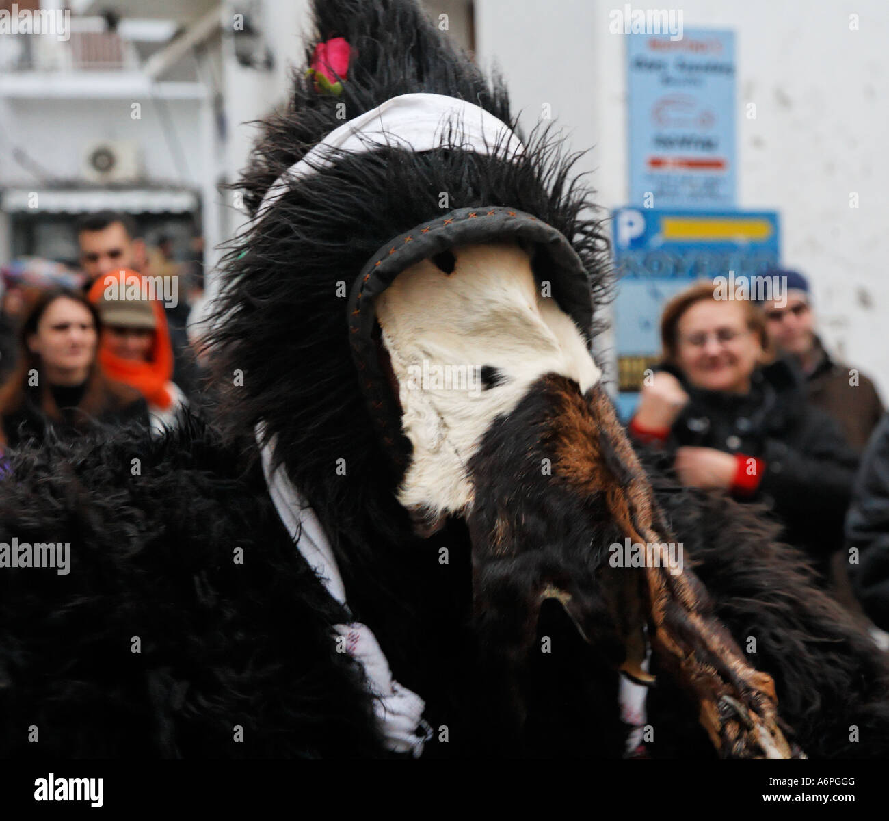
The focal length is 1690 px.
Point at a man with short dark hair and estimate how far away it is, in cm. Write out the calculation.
Location: (132, 254)
Opposite edges: (89, 214), (194, 388)
Apparent size = sqrt((194 - 89)^2 + (388 - 214)^2) = 203 px
Actual size: about 51.6 cm
Depth = focal length * actual size / apparent size = 1690 * 51.6 / 203 = 429.6 cm
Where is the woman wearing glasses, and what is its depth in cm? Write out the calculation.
Location: (744, 421)
Opposite edges: (664, 308), (840, 546)
Apparent size = sqrt((840 - 664)^2 + (546 - 308)^2) = 296 px
Actual size: about 63.7 cm
Depth = focal length * actual size / apparent size = 1690 * 63.7 / 296 = 363.7 cm
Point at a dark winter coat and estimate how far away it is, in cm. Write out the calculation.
Location: (782, 452)
Opposite edges: (674, 368), (843, 537)
Apparent size = sqrt((843 - 674)^2 + (537 - 368)^2) = 239 px
Actual size: about 51.3 cm
Depth = focal length * actual size / apparent size = 1690 * 51.3 / 239 = 362.7 cm
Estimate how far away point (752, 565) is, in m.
2.485
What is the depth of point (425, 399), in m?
2.242
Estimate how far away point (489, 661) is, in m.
2.220
